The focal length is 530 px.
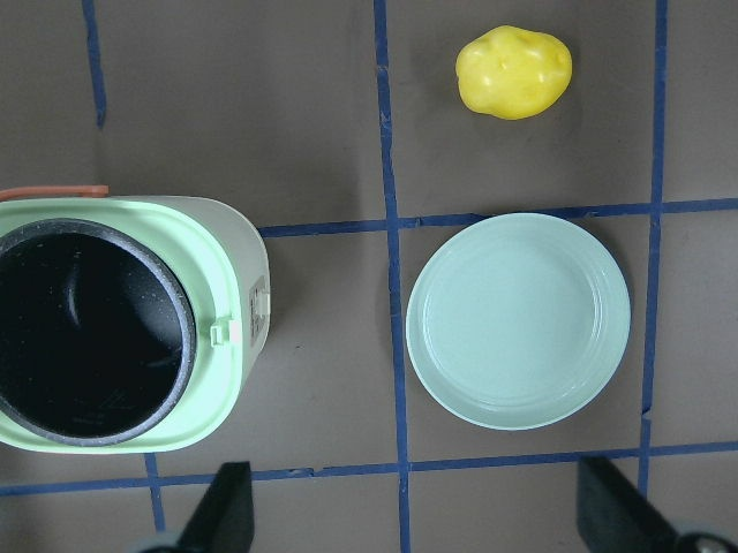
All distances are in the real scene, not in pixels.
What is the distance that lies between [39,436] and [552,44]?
1.474ft

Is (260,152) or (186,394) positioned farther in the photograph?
(260,152)

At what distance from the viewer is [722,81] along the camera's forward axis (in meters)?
0.461

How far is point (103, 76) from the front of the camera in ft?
1.489

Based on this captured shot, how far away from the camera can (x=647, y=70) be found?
459 mm

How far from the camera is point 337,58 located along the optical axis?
454 mm

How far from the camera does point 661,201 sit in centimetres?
48.1

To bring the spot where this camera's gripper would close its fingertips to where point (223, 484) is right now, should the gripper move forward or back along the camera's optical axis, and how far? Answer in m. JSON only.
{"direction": "back", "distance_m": 0.030}

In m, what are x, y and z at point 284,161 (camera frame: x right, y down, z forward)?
(-0.081, -0.098, 0.470)

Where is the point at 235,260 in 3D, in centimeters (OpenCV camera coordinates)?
(-9.0, -0.8, 34.2)

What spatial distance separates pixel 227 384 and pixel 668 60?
44.5 centimetres

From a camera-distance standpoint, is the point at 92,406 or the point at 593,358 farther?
the point at 593,358

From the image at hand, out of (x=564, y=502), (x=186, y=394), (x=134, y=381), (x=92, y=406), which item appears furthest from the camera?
(x=564, y=502)

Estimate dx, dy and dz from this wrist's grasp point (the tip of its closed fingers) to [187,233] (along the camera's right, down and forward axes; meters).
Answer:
(-0.120, -0.083, 0.149)

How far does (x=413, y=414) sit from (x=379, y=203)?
206mm

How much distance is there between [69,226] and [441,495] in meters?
0.417

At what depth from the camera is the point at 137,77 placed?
455 millimetres

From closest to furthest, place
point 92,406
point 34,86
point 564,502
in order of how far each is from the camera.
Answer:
point 92,406
point 34,86
point 564,502

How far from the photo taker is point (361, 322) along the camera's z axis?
1.636 feet

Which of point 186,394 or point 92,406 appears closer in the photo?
point 186,394

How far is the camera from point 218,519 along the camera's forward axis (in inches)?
4.52

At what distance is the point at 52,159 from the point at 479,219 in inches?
14.98

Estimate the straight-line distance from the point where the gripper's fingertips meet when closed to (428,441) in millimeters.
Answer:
380

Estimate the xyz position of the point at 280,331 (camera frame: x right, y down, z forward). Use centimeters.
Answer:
(-8.9, 5.5, 49.9)

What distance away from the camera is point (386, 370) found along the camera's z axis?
508 mm

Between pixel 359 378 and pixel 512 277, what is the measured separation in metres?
0.172

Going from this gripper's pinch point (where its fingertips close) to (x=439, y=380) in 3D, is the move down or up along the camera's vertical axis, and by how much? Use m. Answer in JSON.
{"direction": "down", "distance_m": 0.040}
